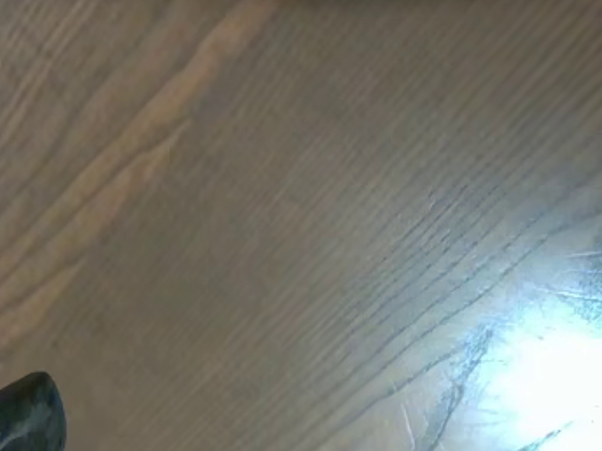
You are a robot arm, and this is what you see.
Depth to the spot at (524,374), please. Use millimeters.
Looks like 274 mm.
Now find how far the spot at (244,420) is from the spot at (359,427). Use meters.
Straight line: 0.066 m.
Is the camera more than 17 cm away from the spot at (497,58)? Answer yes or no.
yes
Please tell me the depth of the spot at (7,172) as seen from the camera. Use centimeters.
It's about 33.2 cm away.
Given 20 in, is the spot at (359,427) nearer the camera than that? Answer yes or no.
yes
